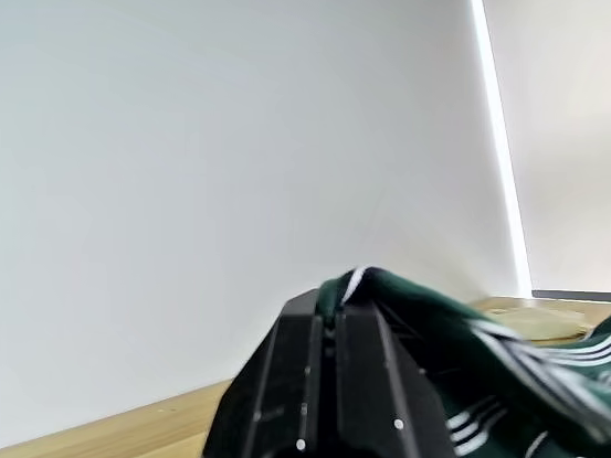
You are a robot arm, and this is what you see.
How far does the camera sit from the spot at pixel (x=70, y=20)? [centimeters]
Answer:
Around 48.5 centimeters
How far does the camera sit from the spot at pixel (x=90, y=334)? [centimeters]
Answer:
Around 45.3 centimeters
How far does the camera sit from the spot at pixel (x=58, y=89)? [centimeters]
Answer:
Around 46.9 centimeters
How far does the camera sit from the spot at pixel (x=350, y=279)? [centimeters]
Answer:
Around 9.1 centimeters
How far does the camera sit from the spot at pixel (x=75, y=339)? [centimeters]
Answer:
Around 44.7 centimeters
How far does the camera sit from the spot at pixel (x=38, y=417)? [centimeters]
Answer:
Around 42.0 centimeters
